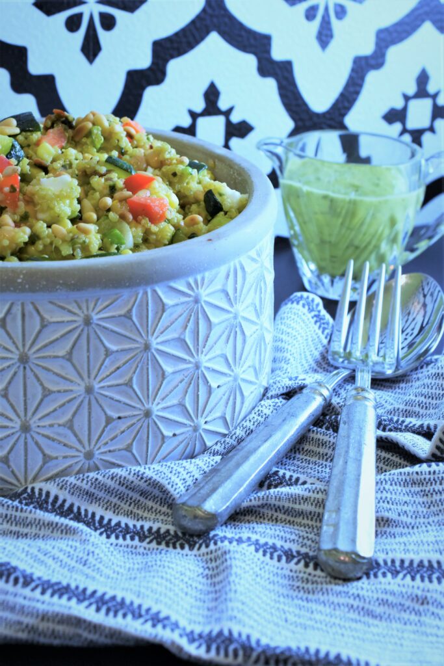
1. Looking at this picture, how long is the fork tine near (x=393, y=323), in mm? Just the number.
52
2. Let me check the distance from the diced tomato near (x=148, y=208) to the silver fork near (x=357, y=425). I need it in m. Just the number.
0.127
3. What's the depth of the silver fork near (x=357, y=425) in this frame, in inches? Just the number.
20.9
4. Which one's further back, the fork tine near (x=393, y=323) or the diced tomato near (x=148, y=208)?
fork tine
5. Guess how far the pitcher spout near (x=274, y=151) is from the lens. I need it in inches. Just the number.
28.6
